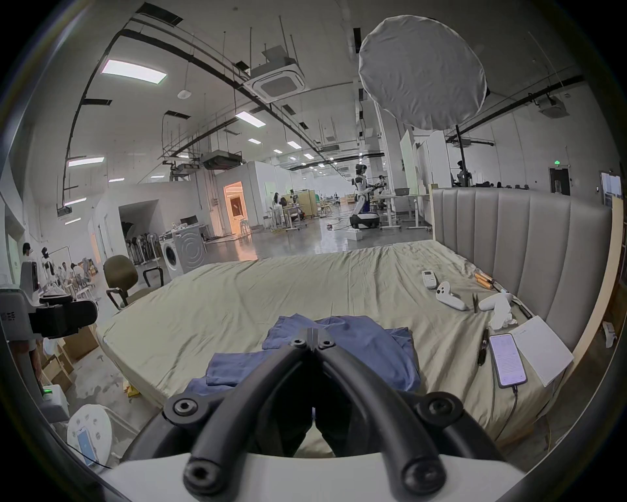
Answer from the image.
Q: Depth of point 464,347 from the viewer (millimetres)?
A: I'd say 311 mm.
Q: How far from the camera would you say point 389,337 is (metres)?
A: Roughly 0.400 m.
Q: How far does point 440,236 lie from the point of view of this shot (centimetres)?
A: Close to 98.0 cm.
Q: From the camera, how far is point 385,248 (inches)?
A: Point 385,248 sits about 44.8 in away.
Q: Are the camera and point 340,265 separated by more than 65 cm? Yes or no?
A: Yes.
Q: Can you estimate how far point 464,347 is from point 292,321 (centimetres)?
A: Estimated: 50.5 cm.
